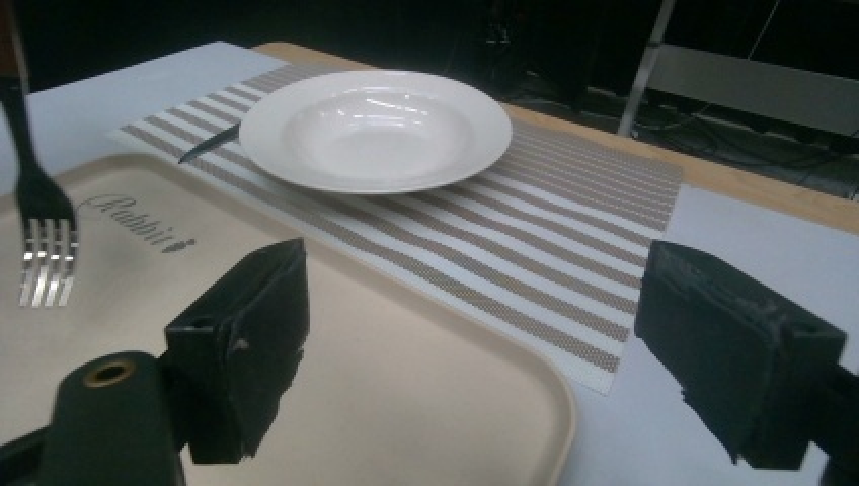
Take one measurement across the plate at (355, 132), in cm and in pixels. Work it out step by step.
Real size ≈ 20.8 cm
Edges: (240, 132), (511, 132)
Size in pixels = 511 - 240 = 271 px
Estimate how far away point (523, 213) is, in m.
0.32
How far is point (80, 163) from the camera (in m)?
0.36
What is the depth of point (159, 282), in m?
0.26
